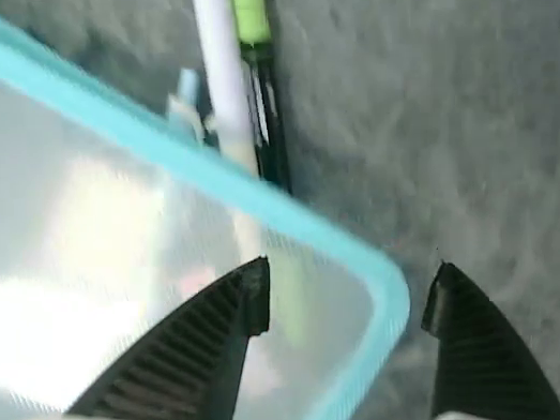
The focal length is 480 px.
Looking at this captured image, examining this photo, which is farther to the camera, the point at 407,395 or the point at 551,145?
the point at 407,395

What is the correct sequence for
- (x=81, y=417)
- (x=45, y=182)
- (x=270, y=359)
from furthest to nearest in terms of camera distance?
(x=270, y=359), (x=45, y=182), (x=81, y=417)

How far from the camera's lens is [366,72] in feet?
0.567

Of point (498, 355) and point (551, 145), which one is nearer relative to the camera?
point (498, 355)

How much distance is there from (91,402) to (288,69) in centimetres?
12.7

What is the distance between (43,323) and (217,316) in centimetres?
13.3

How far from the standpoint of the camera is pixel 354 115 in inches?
7.00

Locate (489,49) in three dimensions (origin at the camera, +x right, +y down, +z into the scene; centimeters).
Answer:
(7.5, -5.8, 16.9)

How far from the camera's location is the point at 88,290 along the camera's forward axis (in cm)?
20.4

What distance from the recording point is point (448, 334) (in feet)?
0.327

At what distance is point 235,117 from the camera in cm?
17.5

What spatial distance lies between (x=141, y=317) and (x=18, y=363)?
59 mm

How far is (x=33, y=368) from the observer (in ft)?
0.715

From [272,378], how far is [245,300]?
109 mm

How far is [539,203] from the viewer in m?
0.185

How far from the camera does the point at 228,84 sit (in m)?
0.170

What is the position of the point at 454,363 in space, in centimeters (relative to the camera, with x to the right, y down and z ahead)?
(3.3, 2.9, 9.1)

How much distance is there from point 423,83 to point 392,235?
0.060 m

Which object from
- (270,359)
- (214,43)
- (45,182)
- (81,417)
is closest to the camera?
(81,417)

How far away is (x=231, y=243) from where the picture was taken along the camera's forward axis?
0.638 feet

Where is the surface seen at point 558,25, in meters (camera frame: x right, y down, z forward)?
(0.099, -0.066, 0.165)

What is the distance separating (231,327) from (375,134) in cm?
10.1
